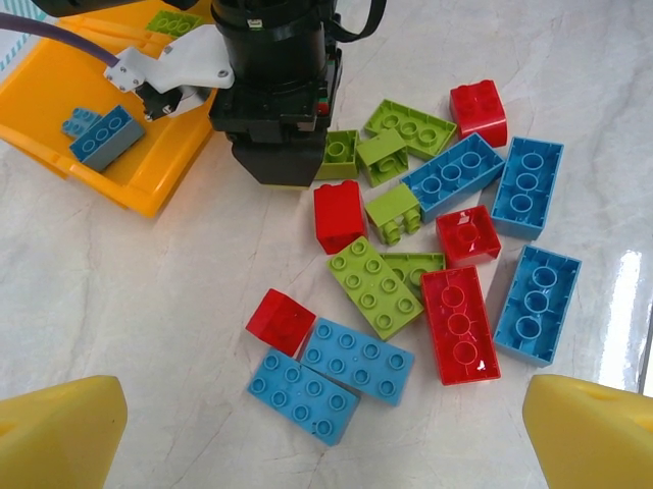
**Question:** my fingertips and the red lego near (463, 345): how far apart, in inches?
**Answer:** about 6.2 inches

**Question:** my fingertips and the blue brick near (529, 328): how far apart, in inches?
**Answer:** about 7.1 inches

**Question:** my fingertips and the lime green brick near (386, 303): how far apart, in inches?
**Answer:** about 6.2 inches

